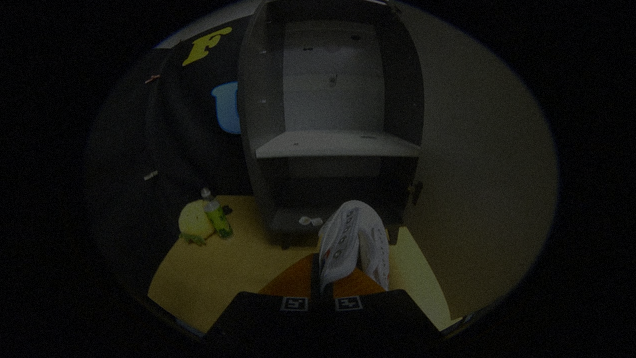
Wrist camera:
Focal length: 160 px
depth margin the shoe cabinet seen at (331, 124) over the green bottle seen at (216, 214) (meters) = 0.115
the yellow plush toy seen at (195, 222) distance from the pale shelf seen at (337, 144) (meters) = 0.524
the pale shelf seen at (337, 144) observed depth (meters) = 0.311
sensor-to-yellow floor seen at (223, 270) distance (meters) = 0.344
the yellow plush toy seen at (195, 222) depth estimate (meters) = 0.422
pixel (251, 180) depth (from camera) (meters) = 0.311
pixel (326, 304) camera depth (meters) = 0.062
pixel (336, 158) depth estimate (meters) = 0.596
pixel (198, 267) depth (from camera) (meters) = 0.328
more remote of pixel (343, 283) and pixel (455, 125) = pixel (455, 125)
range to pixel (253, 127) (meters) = 0.283
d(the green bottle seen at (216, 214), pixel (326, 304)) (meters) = 0.473
